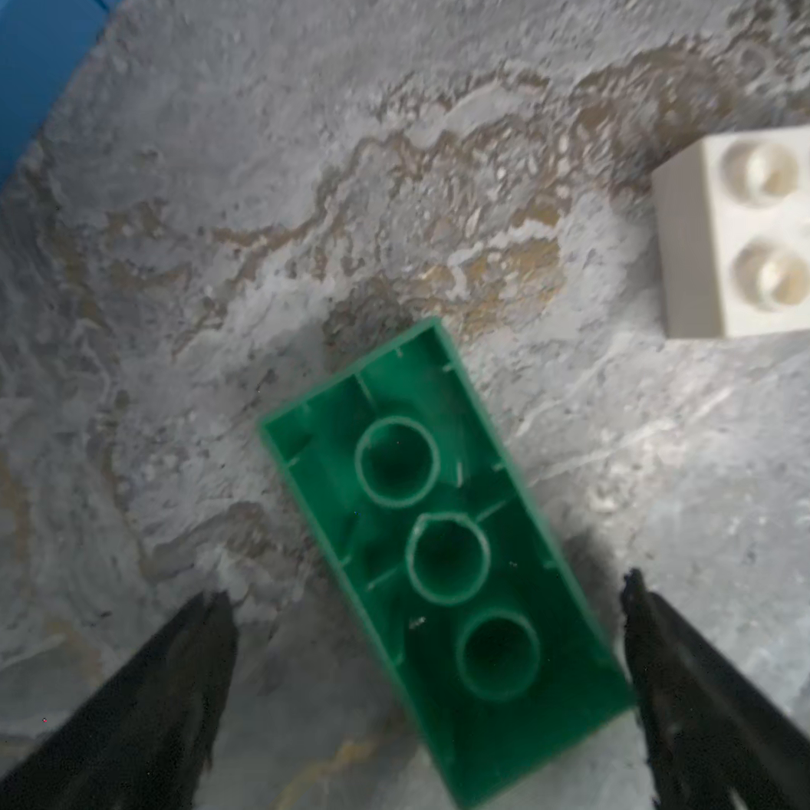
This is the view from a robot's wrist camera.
- shift to point the fingers at the green studded plastic oblong brick at pixel (457, 580): 5 mm to the right / 14 mm up
- camera range to the green studded plastic oblong brick at pixel (457, 580): 87 mm
